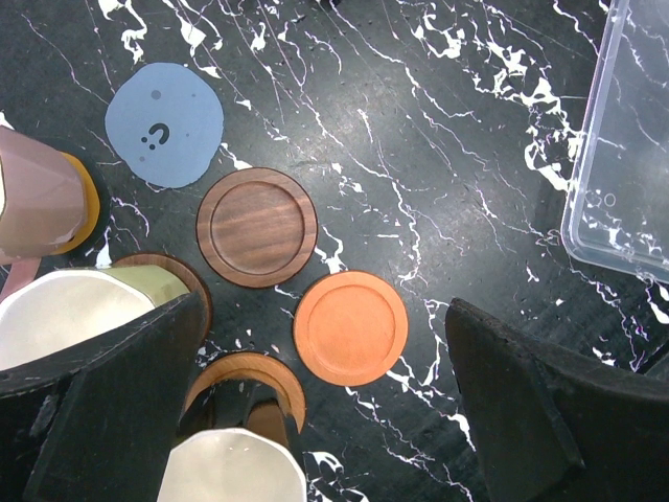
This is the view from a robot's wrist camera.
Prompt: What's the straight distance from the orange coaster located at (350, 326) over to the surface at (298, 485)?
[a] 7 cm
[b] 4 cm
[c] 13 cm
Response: [c] 13 cm

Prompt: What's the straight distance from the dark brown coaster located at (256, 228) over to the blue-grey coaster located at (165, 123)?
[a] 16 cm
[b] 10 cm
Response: [b] 10 cm

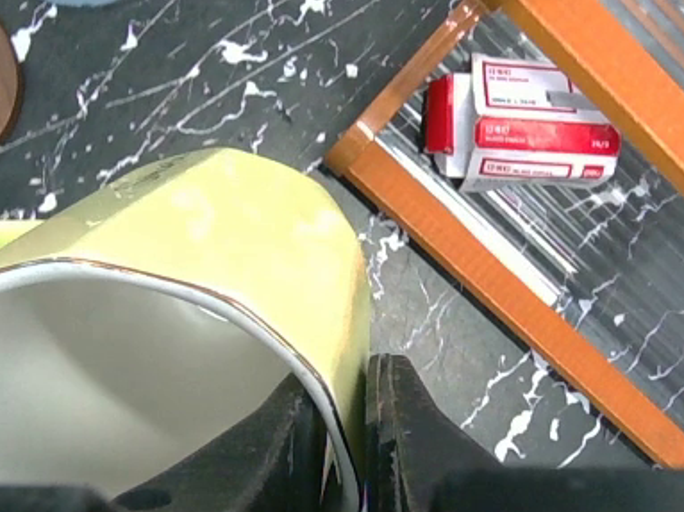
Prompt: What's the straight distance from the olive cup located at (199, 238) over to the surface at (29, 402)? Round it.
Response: 6 cm

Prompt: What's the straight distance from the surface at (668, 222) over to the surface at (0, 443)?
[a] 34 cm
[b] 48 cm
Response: [a] 34 cm

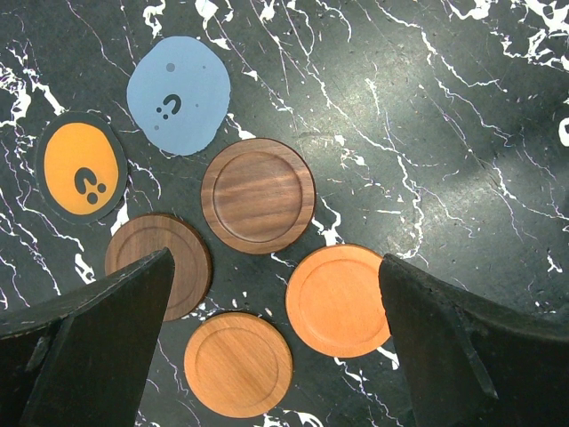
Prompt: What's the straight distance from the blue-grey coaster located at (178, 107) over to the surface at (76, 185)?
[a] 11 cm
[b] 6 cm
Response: [a] 11 cm

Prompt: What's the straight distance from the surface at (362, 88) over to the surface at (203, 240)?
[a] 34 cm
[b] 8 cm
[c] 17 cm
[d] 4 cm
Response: [c] 17 cm

